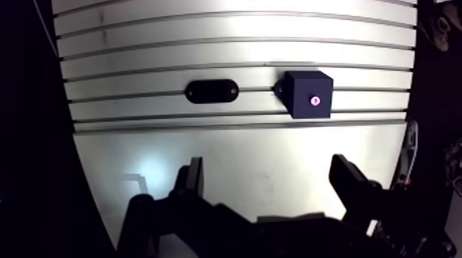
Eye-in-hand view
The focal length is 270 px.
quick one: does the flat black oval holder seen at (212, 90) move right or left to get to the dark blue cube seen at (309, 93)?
Right
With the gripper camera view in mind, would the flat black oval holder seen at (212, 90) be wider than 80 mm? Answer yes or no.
No
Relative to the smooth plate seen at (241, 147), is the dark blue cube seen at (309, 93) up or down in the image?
Up
